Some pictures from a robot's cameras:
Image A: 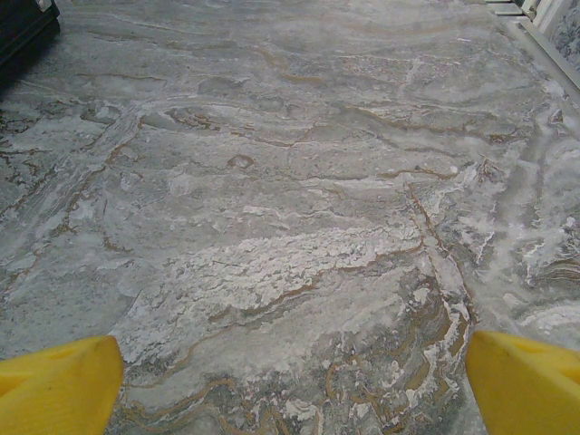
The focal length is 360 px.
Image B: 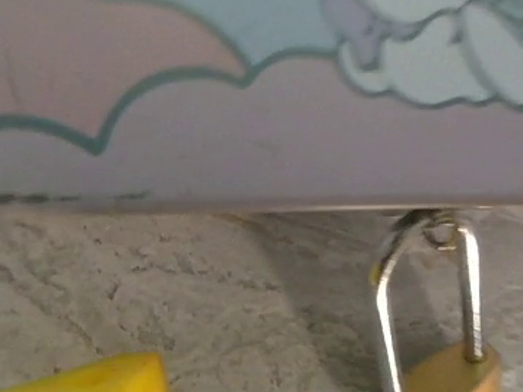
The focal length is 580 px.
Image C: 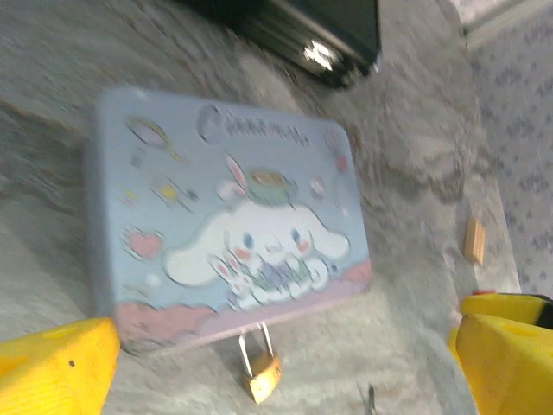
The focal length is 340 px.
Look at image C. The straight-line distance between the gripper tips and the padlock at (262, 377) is 0.17 m.
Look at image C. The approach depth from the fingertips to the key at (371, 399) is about 0.14 m.
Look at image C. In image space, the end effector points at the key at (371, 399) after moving down.
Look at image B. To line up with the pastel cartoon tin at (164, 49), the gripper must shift left.
